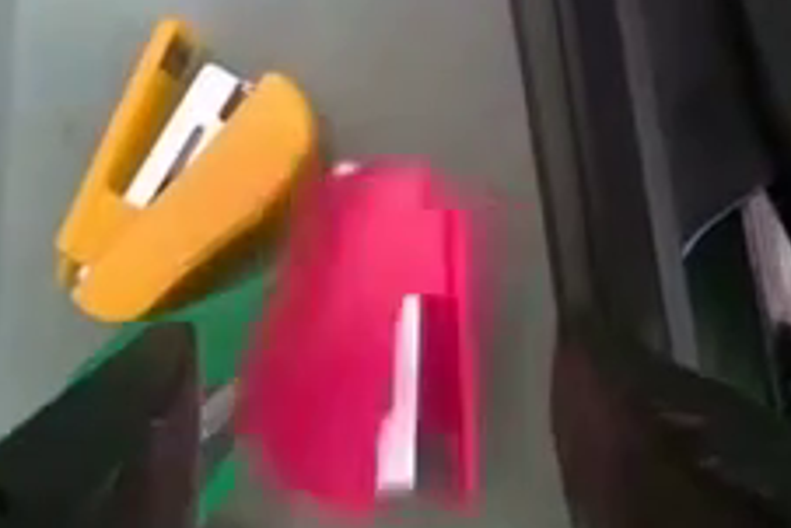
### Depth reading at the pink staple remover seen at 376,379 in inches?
5.1 in

